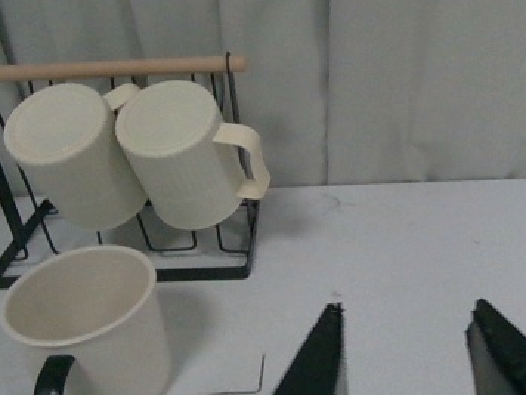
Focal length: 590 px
Q: From what the wrist cam shows, up or down to be dead-on the cup at column 84, row 314? Answer in JSON.
A: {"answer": "down"}
Q: Would you say the cup at column 84, row 314 is left or right of the gripper? Answer in JSON.
A: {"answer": "left"}
Q: How far ahead, along the approach direction, is the cup at column 84, row 314 from the gripper fingers, in mm? No need to be exact. Answer in JSON.
A: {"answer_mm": 242}
